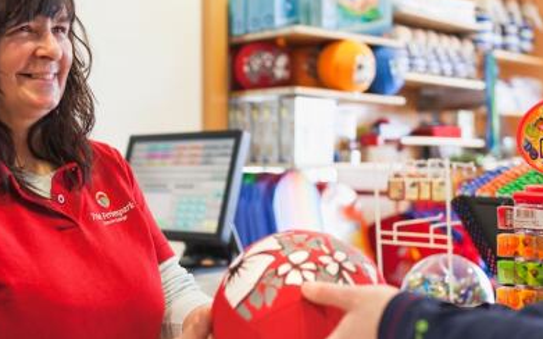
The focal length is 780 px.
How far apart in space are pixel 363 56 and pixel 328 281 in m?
2.96

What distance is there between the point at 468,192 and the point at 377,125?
2.48 m

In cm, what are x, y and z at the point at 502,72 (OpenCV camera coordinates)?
(175, -73, 591)

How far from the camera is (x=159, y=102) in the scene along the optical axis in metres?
3.68

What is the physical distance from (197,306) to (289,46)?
2.62 m

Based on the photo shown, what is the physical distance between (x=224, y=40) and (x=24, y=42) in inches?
101

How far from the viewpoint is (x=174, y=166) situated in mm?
2905

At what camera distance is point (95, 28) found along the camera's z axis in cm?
342

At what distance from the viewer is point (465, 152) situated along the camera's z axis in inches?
203

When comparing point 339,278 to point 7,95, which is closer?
point 339,278

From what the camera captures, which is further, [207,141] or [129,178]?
[207,141]

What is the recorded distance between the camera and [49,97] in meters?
1.45

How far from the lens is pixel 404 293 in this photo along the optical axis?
0.89 m

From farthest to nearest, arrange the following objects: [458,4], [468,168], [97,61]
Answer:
[458,4] → [97,61] → [468,168]

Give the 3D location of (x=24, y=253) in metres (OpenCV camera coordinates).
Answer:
(-0.42, 0.14, 1.31)

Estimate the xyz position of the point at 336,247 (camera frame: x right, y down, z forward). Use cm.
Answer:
(10, 12, 116)

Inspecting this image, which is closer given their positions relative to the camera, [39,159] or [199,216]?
[39,159]

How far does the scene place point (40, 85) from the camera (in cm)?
143

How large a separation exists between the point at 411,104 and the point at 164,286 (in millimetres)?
3744

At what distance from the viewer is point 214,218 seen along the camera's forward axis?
2699mm

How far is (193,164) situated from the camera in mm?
2823

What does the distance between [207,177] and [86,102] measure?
112cm

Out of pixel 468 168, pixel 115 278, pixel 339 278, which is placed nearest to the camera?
pixel 339 278
